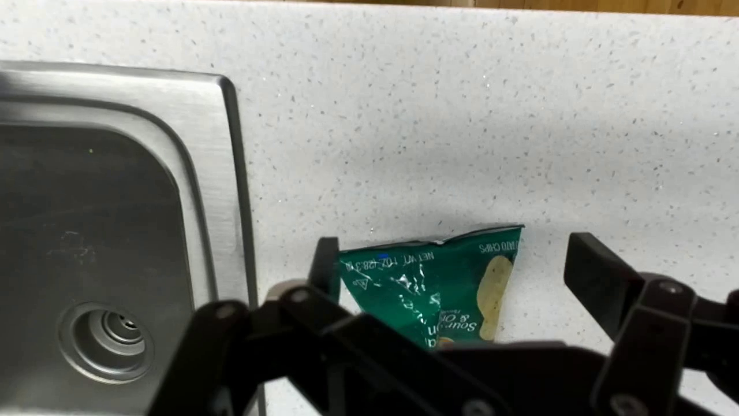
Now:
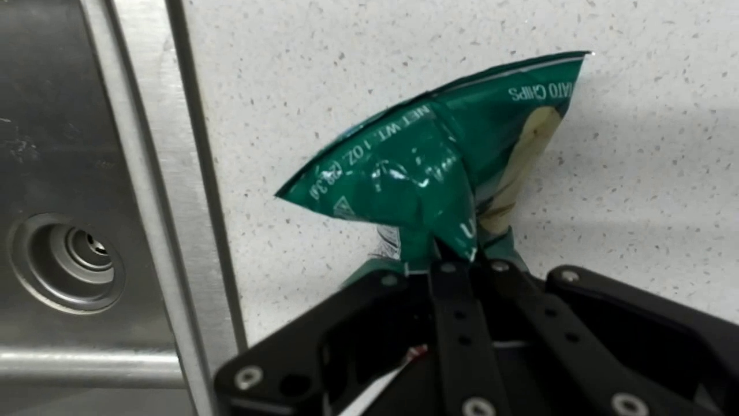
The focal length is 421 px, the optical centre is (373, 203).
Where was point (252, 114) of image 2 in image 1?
hidden
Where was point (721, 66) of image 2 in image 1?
hidden
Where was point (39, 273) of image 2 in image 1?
[79, 347]
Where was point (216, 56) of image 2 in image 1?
[272, 252]
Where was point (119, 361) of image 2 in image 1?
out of view
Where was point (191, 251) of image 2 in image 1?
hidden
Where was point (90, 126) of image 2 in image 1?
[144, 241]
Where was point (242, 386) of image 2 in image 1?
on the gripper
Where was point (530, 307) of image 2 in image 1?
on the gripper
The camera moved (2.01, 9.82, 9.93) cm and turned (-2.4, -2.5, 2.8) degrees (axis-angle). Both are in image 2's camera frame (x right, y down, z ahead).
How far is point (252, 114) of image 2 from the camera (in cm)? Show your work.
Match in image 1: hidden, so can't triangulate
Depth by eye ≈ 21.8 cm
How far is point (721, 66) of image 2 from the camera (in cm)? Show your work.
Match in image 1: hidden, so can't triangulate
Depth by eye ≈ 19.8 cm
